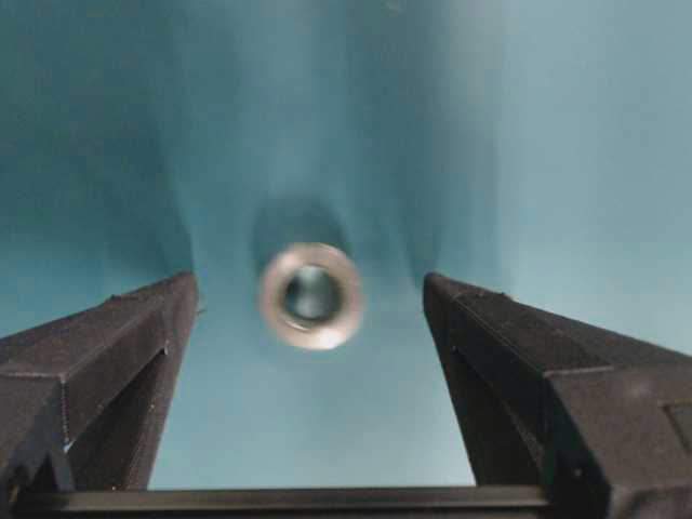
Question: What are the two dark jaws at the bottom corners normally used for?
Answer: Gripping and holding things

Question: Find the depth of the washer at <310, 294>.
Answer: In camera coordinates, the washer at <310, 294> has a depth of 17.0 cm.

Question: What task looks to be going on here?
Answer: Lining up to pick up a small ring

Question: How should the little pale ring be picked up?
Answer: Gently, by its outer edges

